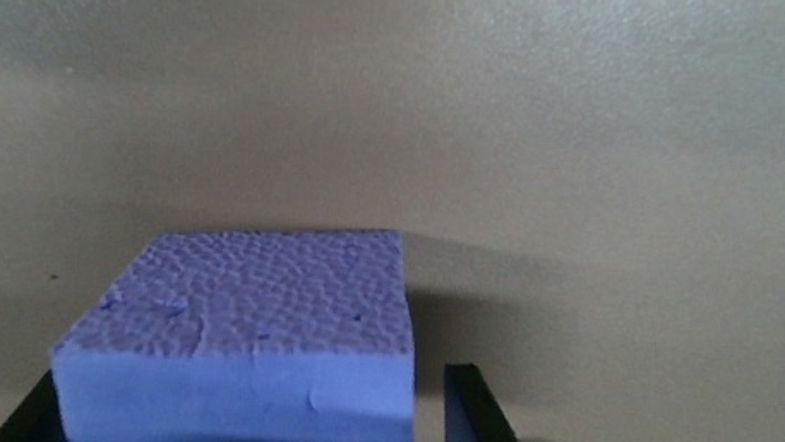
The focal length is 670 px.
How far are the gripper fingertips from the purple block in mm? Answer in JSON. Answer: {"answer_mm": 61}
